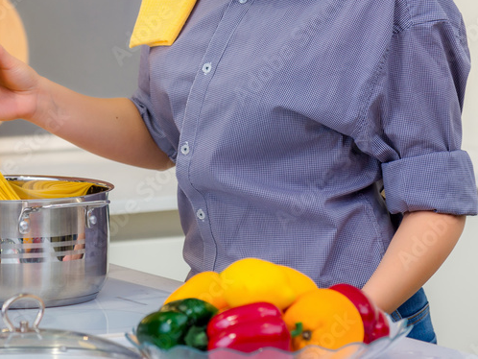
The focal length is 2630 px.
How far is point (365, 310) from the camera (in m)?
2.804
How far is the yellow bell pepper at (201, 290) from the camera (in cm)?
284.9
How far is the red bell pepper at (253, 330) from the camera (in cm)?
275.9
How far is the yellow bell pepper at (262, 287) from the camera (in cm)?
282.1
